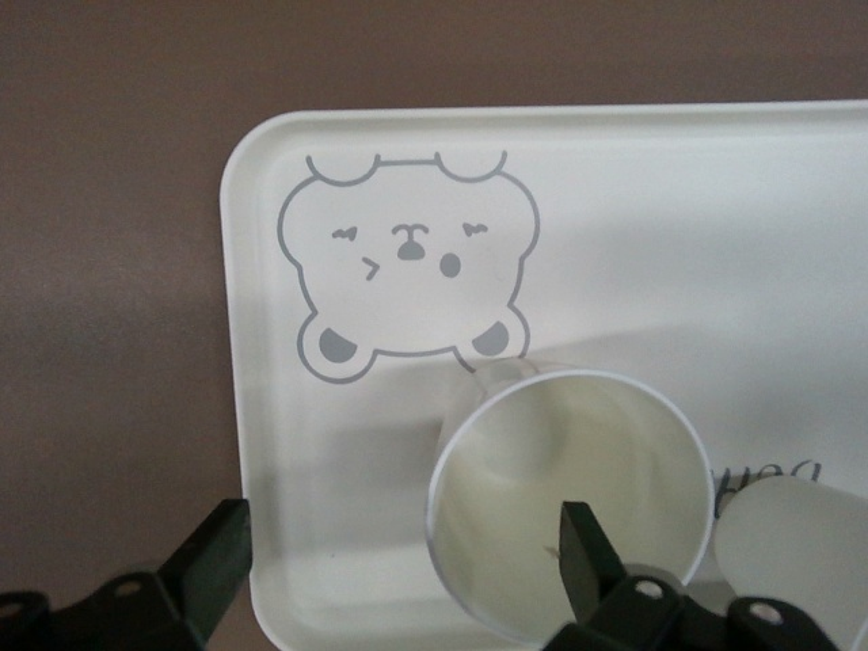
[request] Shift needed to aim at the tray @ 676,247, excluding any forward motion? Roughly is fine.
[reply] Shift 11 centimeters right and 9 centimeters up.
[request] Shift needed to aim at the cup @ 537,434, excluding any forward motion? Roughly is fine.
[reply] Shift 5 centimeters right and 1 centimeter up.
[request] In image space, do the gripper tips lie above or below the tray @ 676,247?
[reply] In the camera image, the gripper tips are below the tray @ 676,247.
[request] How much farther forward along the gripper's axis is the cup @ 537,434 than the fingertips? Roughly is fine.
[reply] Around 6 centimeters forward.
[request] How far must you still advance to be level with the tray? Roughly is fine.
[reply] 6 centimeters or so.
